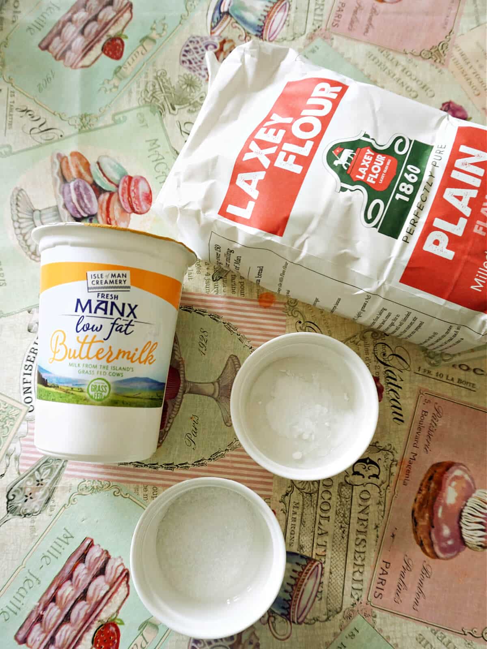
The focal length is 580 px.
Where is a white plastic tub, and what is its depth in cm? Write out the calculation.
Location: (104, 340)
Endpoints: (95, 460), (112, 227)
Size in pixels = sqrt((112 - 95)^2 + (460 - 227)^2) = 234 px
Real size: about 11.0 cm
Distance from the camera = focal length * real size / size in pixels = 580 * 11.0 / 234 = 27.3 cm
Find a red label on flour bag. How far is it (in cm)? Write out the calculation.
Location: (281, 154)
Endpoints: (243, 222), (322, 79)
Size in pixels = sqrt((322 - 243)^2 + (222 - 79)^2) = 163 px
Real size: about 8.0 cm
Distance from the camera = focal length * real size / size in pixels = 580 * 8.0 / 163 = 28.5 cm
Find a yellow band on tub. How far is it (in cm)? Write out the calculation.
Location: (136, 278)
Endpoints: (42, 269), (180, 287)
Size in pixels = sqrt((180 - 42)^2 + (287 - 269)^2) = 139 px
Real size: about 6.6 cm
Distance from the camera = focal length * real size / size in pixels = 580 * 6.6 / 139 = 27.5 cm
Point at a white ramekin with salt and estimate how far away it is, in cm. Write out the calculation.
Location: (304, 405)
Endpoints: (247, 359), (360, 454)
Size in pixels = sqrt((360 - 247)^2 + (454 - 359)^2) = 148 px
Real size: about 7.8 cm
Distance from the camera = focal length * real size / size in pixels = 580 * 7.8 / 148 = 30.6 cm
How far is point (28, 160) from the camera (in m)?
0.341
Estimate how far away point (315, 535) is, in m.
0.320
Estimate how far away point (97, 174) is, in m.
0.339
